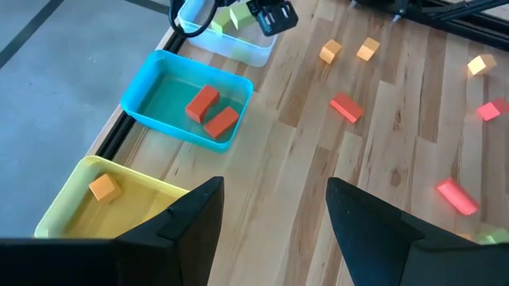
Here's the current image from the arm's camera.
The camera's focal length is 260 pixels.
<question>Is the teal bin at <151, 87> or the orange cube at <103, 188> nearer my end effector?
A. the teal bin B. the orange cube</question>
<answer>B</answer>
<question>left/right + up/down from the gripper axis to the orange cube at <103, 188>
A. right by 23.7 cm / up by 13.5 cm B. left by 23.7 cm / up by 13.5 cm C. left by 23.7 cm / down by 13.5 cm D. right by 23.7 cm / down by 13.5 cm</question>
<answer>C</answer>
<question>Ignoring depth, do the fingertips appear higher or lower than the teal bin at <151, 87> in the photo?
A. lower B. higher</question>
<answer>A</answer>
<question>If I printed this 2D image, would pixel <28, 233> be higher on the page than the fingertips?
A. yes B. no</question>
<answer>B</answer>
